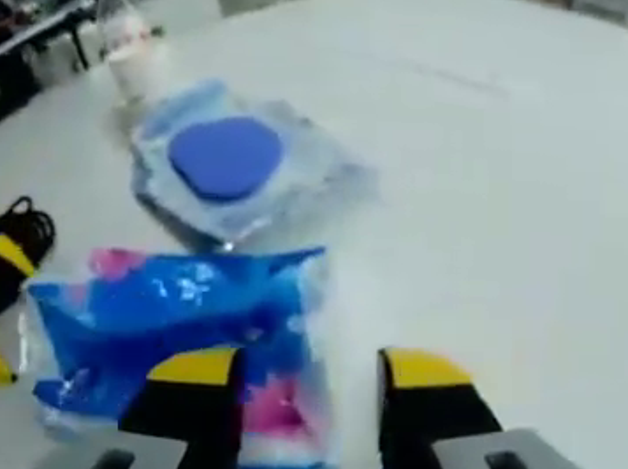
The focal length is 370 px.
Query: Which of the point at (551, 21) and the point at (220, 218) is the camera farther from? Answer in JSON.
Result: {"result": "point at (551, 21)"}
Query: Which of the point at (67, 429) and the point at (408, 202) is at the greater distance from the camera? Answer in JSON.
Result: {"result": "point at (408, 202)"}
Query: What's the distance from my viewpoint to the point at (512, 278)? [centimetres] Answer in JSON.
Result: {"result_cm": 15.9}
Query: Could you work out the distance between the point at (408, 202) and the point at (512, 278)? [centimetres] Answer in JSON.
Result: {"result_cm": 7.6}
Query: Work out how far the point at (475, 353) is from the camera's viewpoint. [centimetres] Answer in JSON.
Result: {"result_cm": 13.6}
